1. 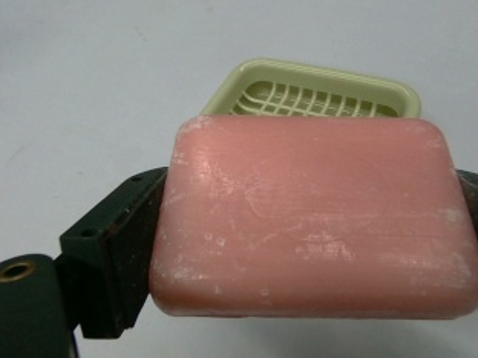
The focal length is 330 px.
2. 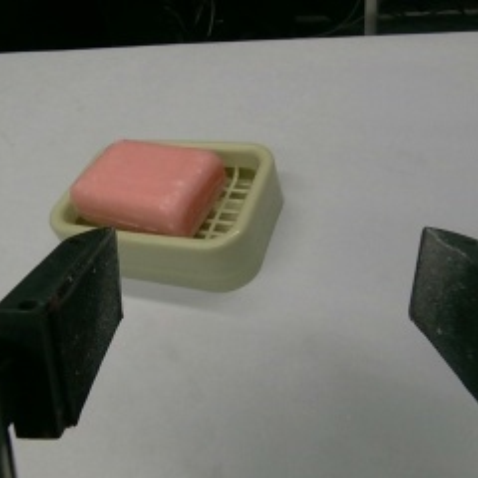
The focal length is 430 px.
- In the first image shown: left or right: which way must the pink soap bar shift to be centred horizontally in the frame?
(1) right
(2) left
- 2
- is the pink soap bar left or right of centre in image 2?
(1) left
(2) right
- 1
